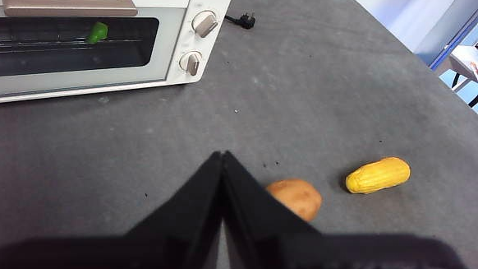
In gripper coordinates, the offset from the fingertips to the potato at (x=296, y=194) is 9.5cm to the right, 22.6cm down and 29.9cm forward.
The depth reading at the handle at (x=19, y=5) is 36.9cm.
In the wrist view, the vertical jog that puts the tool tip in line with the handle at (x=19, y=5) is 1.8cm up.
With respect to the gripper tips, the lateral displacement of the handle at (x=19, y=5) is 20.0cm to the left.
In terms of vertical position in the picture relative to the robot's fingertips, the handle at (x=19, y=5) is further up.
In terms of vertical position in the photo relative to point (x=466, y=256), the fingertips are further up.
